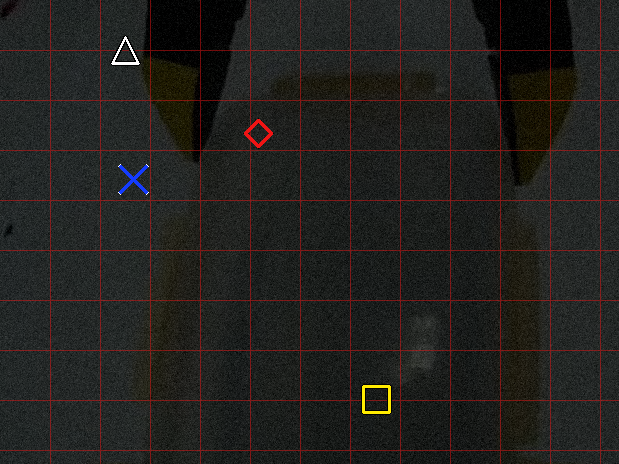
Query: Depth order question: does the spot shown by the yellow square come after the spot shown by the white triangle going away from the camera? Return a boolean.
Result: False
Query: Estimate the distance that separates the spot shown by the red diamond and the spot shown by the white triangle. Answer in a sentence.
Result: The Euclidean distance from the spot shown by the red diamond to the spot shown by the white triangle measures 240 millimeters.
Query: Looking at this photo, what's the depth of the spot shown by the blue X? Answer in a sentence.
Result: The spot shown by the blue X has a depth from the camera of 246 millimeters.
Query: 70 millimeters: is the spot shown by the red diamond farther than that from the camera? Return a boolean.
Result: True
